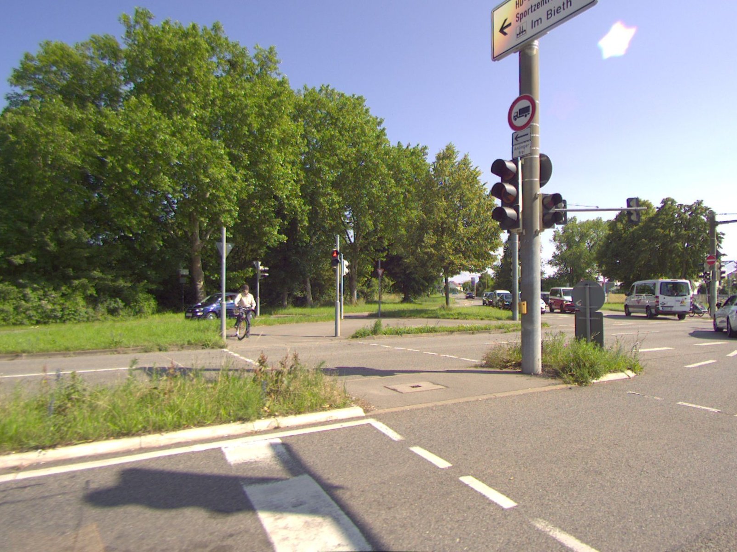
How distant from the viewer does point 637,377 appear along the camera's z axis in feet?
23.8

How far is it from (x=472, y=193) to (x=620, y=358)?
1904 cm

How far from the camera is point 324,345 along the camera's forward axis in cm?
1243

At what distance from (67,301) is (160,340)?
39.2ft

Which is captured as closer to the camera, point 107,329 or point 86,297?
point 107,329

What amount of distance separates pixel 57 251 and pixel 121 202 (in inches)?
144

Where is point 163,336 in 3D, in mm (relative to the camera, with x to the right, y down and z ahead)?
(-5667, 1630, 12695)

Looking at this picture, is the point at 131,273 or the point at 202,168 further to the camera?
the point at 131,273

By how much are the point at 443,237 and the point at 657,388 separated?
19052 mm

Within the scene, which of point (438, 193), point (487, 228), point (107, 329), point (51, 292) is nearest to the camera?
point (107, 329)

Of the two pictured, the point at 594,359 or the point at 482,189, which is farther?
the point at 482,189

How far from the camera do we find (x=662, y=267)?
57.5 meters

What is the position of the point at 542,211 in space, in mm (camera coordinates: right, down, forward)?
(2895, -1032, 7453)

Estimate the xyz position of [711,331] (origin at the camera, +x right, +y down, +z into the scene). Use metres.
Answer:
(11.98, 1.86, 15.55)

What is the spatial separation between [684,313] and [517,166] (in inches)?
986

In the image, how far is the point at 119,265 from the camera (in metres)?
25.2

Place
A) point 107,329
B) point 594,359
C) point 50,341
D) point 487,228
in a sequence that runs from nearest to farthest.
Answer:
point 594,359
point 50,341
point 107,329
point 487,228

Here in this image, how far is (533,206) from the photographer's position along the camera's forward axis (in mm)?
7578

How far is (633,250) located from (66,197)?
60747mm

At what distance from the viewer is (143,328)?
14.0 m

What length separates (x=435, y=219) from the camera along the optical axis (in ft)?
84.3

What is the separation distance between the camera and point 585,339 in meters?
8.11

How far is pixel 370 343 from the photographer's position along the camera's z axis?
12.9m
